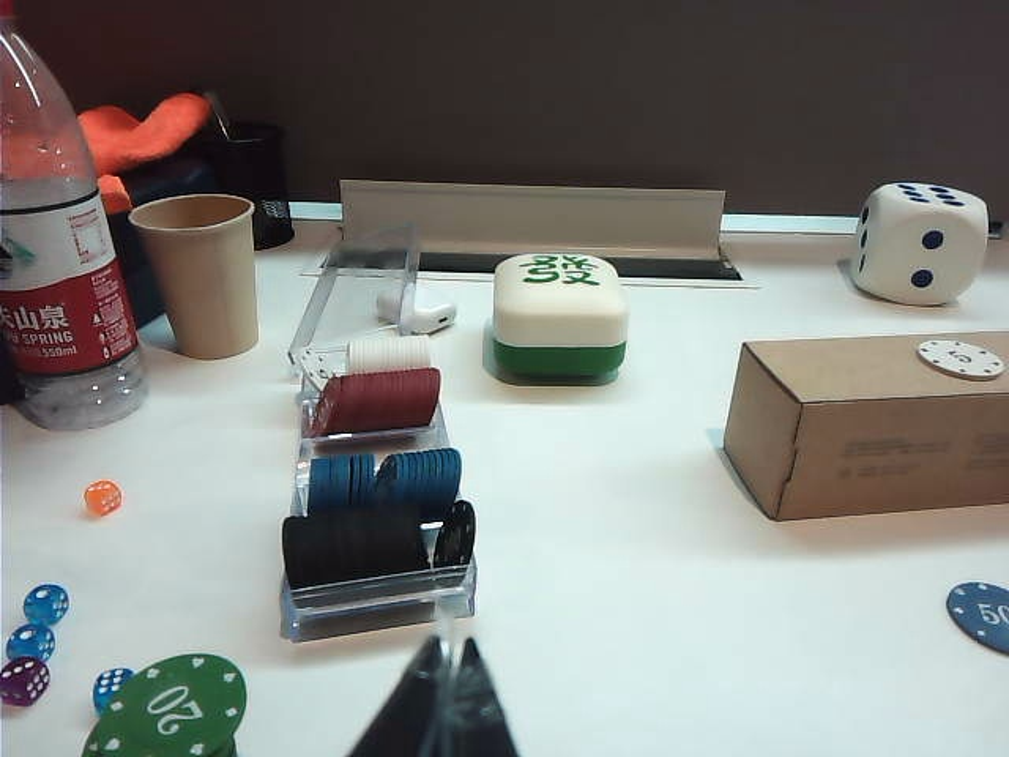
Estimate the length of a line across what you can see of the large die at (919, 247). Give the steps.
True size: about 9.7 cm
Edges: (912, 303), (928, 186)
Size in the image = sqrt((928 - 912)^2 + (303 - 186)^2) = 118 px
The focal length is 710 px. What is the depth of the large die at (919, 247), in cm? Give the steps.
Depth = focal length * true size / size in the image = 710 * 9.7 / 118 = 58.4 cm
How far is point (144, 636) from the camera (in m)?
0.29
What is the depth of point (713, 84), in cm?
67.1
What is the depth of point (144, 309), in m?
0.52
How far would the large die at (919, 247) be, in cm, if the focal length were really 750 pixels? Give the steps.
Depth = focal length * true size / size in the image = 750 * 9.7 / 118 = 61.7 cm
